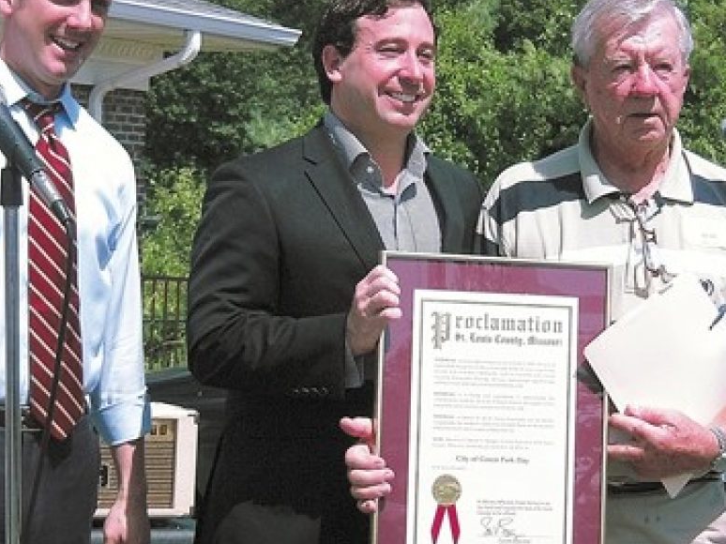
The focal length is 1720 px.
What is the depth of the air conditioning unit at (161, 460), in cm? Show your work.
Endpoints: (152, 402), (153, 519)
Real size ≈ 33.4 cm
Apparent size = √((153 − 152)² + (519 − 402)²) = 117 px
Depth = focal length × real size ÷ apparent size = 1720 × 33.4 ÷ 117 = 491.0 cm
